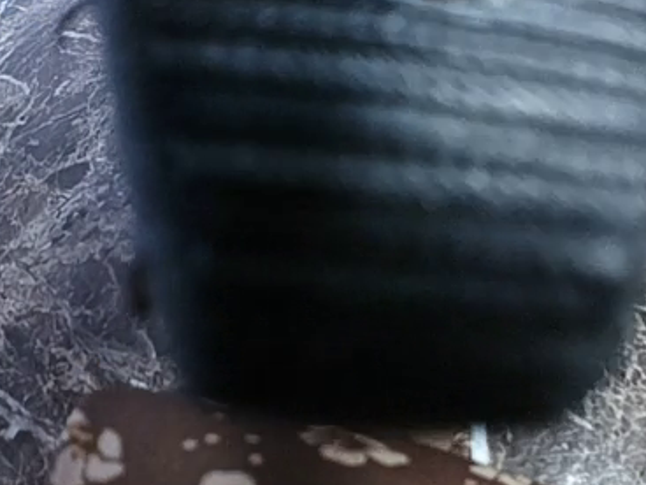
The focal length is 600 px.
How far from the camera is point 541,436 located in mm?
119

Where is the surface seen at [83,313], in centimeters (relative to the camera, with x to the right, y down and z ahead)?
(-6.5, 1.9, 15.4)

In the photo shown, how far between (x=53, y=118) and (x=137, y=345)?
0.14 m

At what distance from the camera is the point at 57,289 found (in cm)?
16.1

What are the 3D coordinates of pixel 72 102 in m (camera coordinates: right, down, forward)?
(-0.110, -0.062, 0.246)

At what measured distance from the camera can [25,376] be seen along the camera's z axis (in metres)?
0.14

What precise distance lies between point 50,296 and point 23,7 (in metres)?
0.31

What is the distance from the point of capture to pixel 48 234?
18.0 cm

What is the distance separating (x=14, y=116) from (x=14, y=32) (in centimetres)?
12.9

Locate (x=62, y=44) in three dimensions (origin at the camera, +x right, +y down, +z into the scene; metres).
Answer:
(-0.144, -0.110, 0.301)

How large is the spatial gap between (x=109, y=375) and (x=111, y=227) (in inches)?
2.24

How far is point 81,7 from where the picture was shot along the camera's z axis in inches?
13.61

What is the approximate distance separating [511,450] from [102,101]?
0.21 m

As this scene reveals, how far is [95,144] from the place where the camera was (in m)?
0.22

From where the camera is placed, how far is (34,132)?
0.23m

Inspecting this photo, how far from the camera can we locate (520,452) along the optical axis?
0.12 metres

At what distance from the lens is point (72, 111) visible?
241mm
